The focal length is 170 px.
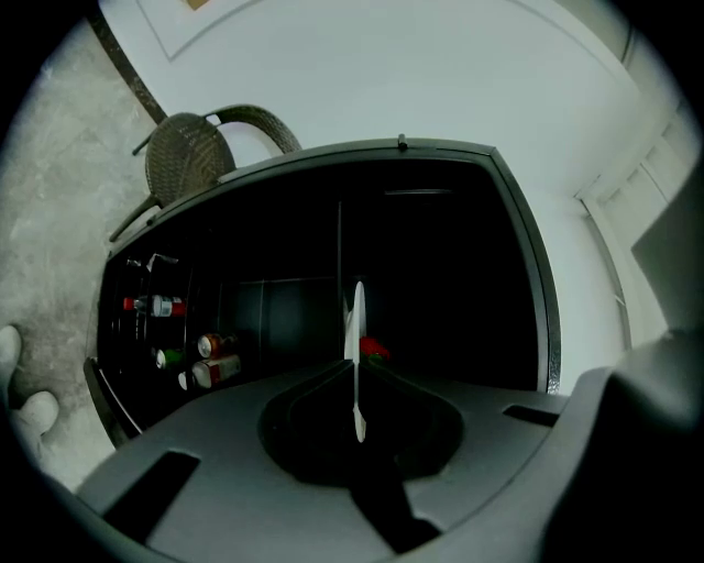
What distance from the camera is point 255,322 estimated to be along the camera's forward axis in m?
0.437

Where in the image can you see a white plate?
(354, 331)

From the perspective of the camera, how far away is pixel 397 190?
0.164m

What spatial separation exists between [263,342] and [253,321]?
0.226ft

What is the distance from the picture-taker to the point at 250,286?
0.463 meters

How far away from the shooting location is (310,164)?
0.140m

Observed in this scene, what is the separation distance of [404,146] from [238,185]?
18.2 cm

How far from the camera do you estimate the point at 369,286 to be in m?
0.417

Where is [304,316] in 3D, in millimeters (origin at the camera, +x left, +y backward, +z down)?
(134, -431, 93)

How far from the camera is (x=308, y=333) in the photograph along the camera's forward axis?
1.375ft

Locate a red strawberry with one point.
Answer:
[374, 349]

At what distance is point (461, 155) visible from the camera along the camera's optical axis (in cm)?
12.3

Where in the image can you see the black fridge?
(440, 264)

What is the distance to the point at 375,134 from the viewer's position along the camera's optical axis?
61.0 centimetres

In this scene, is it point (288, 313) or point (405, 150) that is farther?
point (288, 313)

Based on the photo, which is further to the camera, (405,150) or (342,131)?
(342,131)

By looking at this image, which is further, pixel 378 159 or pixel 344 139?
pixel 344 139

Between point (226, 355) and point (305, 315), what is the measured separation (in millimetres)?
257

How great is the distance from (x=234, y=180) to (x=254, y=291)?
0.376 metres

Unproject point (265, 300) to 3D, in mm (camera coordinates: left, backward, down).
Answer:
(257, -449, 56)
